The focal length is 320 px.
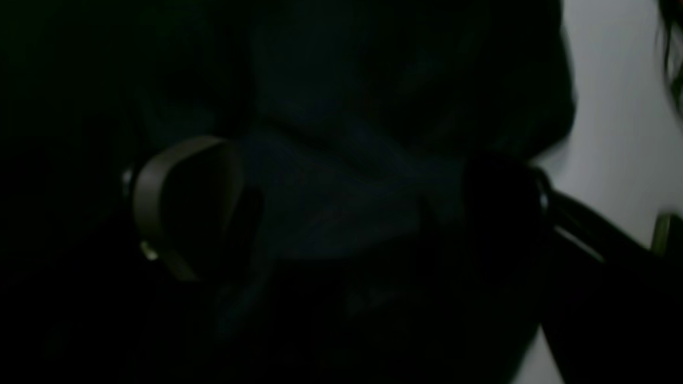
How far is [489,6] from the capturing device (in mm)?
211

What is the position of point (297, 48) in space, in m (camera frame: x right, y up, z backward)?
(-0.023, 0.076, -0.171)

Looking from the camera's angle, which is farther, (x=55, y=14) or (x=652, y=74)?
(x=652, y=74)

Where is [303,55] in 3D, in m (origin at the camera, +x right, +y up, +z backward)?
(-0.020, 0.073, -0.172)

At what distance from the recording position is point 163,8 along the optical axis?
5.87 inches

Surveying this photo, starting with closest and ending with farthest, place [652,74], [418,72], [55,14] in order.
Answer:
1. [55,14]
2. [418,72]
3. [652,74]

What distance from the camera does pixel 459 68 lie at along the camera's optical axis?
0.660 feet

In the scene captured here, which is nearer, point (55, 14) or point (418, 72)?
point (55, 14)

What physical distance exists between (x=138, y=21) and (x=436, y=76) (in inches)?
6.27

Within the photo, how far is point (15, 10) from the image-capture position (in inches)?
5.11

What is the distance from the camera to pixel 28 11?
13.2 centimetres

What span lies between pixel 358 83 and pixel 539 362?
0.225 metres

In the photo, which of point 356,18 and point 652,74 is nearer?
point 356,18

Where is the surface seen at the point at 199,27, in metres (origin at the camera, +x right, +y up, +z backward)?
(-0.068, 0.079, -0.154)

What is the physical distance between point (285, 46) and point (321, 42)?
1.9 centimetres

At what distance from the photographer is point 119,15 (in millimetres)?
145

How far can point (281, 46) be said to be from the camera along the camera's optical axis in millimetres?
169

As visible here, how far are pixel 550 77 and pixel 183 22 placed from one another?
0.773ft

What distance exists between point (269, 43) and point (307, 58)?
0.068ft

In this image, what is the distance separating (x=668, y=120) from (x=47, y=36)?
17.00 inches

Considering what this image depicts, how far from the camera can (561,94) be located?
226 millimetres

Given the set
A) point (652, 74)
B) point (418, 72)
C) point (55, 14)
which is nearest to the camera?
point (55, 14)

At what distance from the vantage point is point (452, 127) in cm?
19.7
